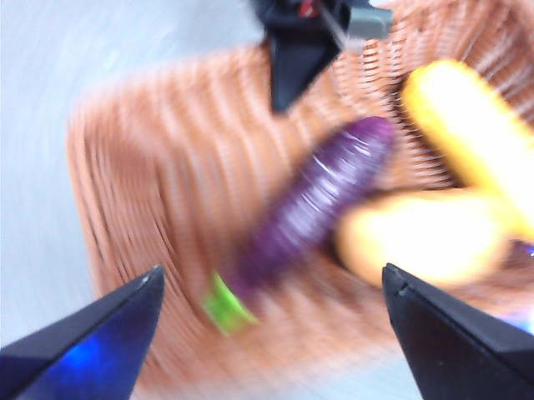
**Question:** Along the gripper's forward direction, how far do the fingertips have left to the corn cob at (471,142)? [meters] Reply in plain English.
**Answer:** Along the tool axis, the corn cob at (471,142) sits beyond the tool tip by 0.158 m.

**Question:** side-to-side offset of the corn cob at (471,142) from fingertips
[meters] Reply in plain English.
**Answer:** Centering the tool tip on the corn cob at (471,142) calls for a sideways translation of 0.143 m right.

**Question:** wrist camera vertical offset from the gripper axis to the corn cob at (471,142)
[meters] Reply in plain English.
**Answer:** Seen from the wrist camera, the corn cob at (471,142) sits off the gripper axis vertically, at 0.015 m up.

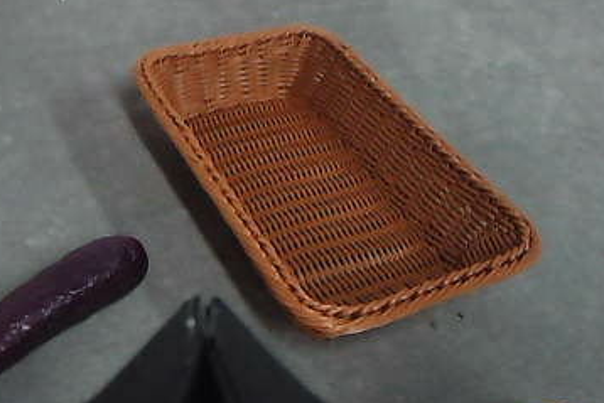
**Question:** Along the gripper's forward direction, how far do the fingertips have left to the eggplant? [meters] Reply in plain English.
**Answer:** Along the tool axis, the eggplant sits beyond the tool tip by 0.282 m.

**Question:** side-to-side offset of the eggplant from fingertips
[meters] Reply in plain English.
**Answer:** Centering the tool tip on the eggplant calls for a sideways translation of 0.105 m left.

